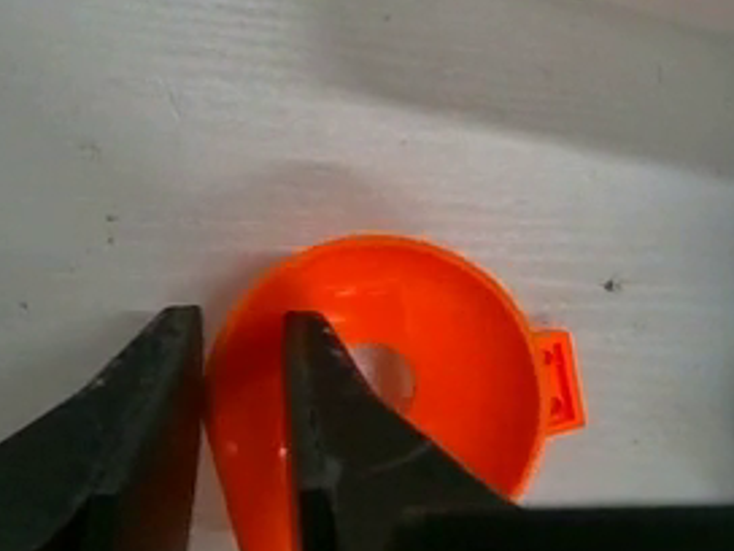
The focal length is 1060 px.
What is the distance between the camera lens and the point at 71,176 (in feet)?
0.49

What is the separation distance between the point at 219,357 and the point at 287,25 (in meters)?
0.05

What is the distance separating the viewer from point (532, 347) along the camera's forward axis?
156 mm

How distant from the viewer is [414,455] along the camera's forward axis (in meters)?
0.09

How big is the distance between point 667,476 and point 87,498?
0.12 metres

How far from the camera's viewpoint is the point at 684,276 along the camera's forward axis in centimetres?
17.8

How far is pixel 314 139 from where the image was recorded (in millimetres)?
159

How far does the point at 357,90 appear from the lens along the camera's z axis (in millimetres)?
160

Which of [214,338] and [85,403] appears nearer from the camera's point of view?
[85,403]

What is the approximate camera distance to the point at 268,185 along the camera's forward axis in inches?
6.22

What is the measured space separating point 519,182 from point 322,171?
3.2cm

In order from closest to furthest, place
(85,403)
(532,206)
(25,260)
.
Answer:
(85,403)
(25,260)
(532,206)

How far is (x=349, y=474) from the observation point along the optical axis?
3.49 inches

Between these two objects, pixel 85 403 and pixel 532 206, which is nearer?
pixel 85 403

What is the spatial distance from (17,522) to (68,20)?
9.3 cm

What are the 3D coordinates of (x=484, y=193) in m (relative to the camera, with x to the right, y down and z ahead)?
(0.018, -0.013, 0.167)

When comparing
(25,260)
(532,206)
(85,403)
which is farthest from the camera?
(532,206)

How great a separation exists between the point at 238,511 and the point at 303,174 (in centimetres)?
5.0

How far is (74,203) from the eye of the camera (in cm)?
15.1

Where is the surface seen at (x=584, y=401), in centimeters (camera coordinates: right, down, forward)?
(3.5, 2.0, 17.5)

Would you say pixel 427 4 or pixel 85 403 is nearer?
pixel 85 403

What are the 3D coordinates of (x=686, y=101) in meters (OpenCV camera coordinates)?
(0.052, -0.029, 0.175)
